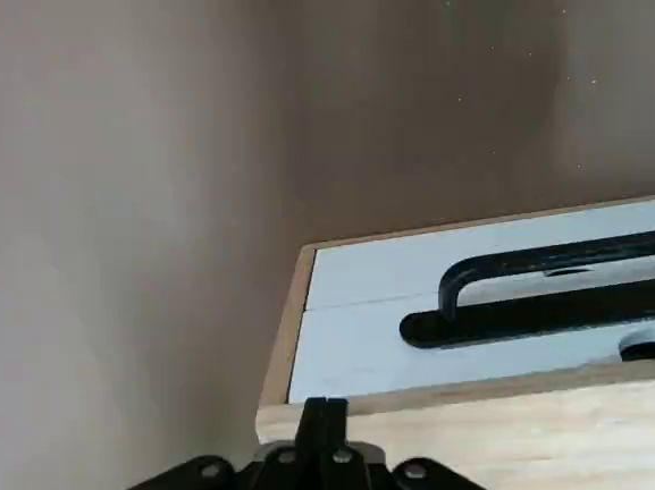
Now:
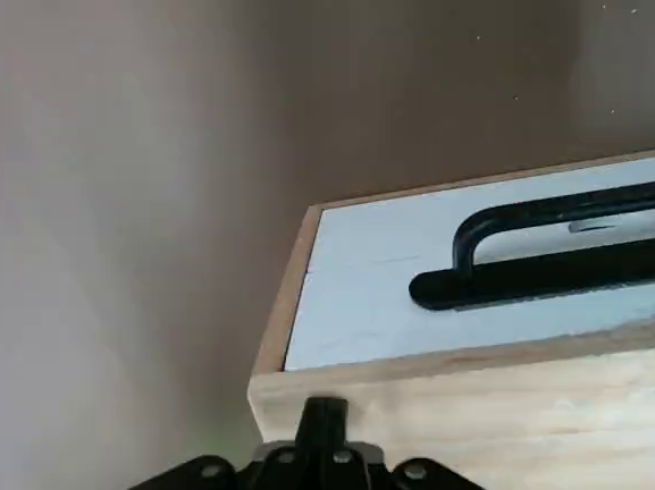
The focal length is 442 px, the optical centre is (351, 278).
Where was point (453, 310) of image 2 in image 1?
[438, 348]
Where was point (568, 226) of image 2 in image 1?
[542, 272]
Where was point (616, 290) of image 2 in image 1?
[582, 332]
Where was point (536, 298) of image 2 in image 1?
[512, 338]
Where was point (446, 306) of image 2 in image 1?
[432, 345]
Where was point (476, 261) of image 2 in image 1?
[459, 303]
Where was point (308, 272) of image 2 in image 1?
[305, 310]
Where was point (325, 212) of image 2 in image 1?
[319, 252]
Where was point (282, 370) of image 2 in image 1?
[286, 403]
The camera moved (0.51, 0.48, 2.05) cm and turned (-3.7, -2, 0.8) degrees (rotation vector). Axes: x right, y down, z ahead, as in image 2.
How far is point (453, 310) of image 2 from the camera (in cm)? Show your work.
Match in image 1: (438, 348)
Lens distortion: small
Corrected for the turn = (438, 348) rotated by (3.7, 2, -0.8) degrees = (454, 318)
Parallax in y = 318 - 310 = 8 px, too small to triangulate
Depth by eye: about 18.3 cm
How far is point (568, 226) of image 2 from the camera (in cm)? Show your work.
Match in image 1: (542, 272)
Lens distortion: small
Corrected for the turn = (542, 272) rotated by (3.7, 2, -0.8) degrees = (561, 240)
Parallax in y = 240 - 226 = 14 px
Pixels from centre = 240 - 278 = -38 px
Depth = (focal length * move down - pixels from centre * move ahead) / parallax = (442 * 0.48 - (-38) * 2.05) / 14 = (212.16 - (-77.9)) / 14 = 290.06 / 14 = 20.7 cm
